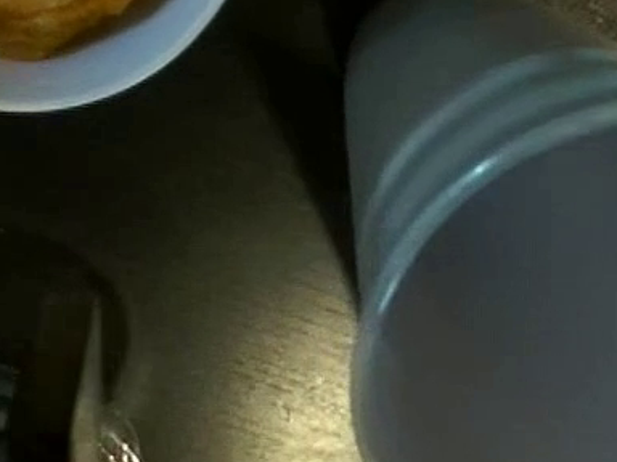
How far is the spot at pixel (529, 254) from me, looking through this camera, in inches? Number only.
12

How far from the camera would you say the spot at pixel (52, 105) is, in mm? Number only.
284

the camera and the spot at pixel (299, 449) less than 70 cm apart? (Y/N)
Y

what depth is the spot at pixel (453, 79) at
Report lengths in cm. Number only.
23

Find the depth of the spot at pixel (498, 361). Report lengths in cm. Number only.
27

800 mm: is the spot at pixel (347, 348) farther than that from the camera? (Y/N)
N

